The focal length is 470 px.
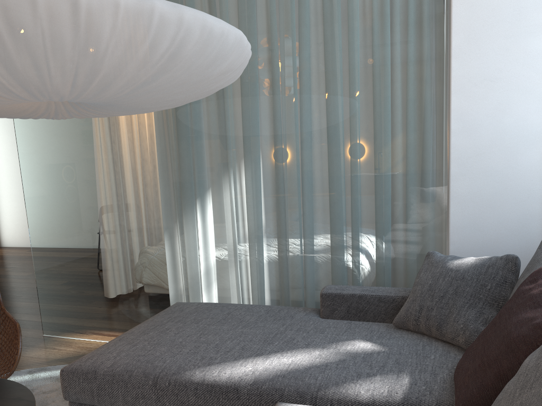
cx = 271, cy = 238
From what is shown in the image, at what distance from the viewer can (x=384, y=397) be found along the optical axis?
5.12 feet

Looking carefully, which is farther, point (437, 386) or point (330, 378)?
point (330, 378)

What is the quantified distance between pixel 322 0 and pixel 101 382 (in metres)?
2.14

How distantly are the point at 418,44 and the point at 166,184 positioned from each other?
5.44ft

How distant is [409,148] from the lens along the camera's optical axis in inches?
96.0

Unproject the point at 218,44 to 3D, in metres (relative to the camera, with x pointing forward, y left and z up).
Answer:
(1.42, 0.16, 0.59)

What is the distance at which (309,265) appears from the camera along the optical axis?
2736 millimetres

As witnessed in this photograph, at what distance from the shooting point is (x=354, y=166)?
2549 mm

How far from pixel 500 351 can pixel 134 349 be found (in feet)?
4.76

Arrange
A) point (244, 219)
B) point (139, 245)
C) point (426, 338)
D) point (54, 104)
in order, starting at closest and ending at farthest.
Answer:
point (54, 104), point (426, 338), point (244, 219), point (139, 245)

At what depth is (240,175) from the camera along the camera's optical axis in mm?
2783

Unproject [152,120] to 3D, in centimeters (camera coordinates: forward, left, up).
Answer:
(292, 74, 73)

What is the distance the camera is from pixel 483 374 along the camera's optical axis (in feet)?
4.47

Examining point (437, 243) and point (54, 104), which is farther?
point (437, 243)

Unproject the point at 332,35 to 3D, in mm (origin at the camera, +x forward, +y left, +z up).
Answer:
(2471, -325, 1073)

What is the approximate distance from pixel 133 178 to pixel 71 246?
73 centimetres

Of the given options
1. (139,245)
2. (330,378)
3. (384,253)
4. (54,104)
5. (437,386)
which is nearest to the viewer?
(437,386)

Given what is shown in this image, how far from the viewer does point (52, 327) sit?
3.50 metres

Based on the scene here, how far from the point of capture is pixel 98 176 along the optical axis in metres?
3.13

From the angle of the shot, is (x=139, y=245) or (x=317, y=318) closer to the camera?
(x=317, y=318)

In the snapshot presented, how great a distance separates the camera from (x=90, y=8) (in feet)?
3.61

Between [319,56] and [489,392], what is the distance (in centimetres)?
188

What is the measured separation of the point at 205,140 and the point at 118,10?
1686 millimetres
